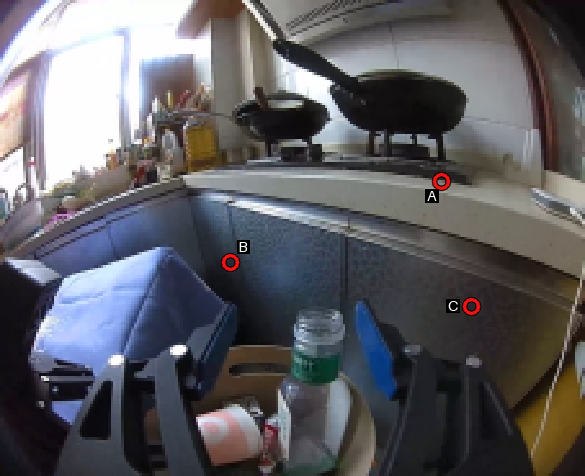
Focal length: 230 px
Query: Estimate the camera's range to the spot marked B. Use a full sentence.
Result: From where the picture was taken, the spot marked B is about 28.0in away.
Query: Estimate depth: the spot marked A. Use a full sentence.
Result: From where the picture was taken, the spot marked A is about 9.0in away.
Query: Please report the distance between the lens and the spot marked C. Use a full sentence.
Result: From the viewpoint of this photo, the spot marked C is 8.0in away.
